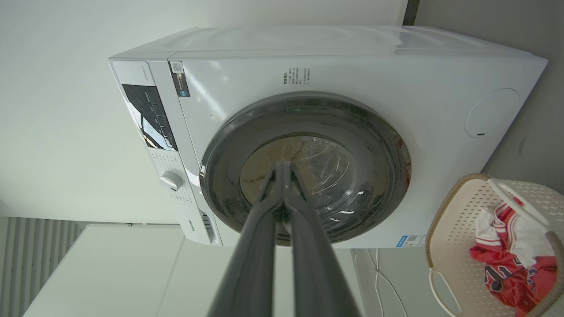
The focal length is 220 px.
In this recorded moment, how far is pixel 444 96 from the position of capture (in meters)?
0.410

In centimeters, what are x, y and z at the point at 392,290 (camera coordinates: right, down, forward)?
(55.4, 66.8, 105.2)

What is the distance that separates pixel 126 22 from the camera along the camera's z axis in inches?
32.91

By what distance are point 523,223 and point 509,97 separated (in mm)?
248

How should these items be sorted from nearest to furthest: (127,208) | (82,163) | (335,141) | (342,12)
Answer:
(335,141), (342,12), (82,163), (127,208)

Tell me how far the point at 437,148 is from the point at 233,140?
1.468ft

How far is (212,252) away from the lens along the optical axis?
54.70 inches

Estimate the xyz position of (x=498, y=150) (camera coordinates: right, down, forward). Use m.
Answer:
(0.528, -0.011, 0.507)

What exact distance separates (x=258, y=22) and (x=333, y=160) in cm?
65.1

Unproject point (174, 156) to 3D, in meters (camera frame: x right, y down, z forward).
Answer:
(-0.250, 0.003, 0.518)

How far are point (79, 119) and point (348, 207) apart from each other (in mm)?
1349

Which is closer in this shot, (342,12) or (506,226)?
(506,226)

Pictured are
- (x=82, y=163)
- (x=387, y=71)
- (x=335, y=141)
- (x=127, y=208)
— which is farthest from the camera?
(x=127, y=208)

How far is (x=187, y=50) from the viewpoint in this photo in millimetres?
397

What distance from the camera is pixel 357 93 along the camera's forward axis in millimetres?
407

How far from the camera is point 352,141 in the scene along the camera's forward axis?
447mm

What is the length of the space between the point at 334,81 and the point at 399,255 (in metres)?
0.948

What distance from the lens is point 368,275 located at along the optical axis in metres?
1.334

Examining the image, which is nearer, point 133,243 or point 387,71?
point 387,71

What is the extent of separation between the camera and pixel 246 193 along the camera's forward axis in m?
0.581

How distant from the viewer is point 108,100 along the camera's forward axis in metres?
1.030

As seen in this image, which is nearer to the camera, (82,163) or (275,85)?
(275,85)

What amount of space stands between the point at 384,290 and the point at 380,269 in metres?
0.105
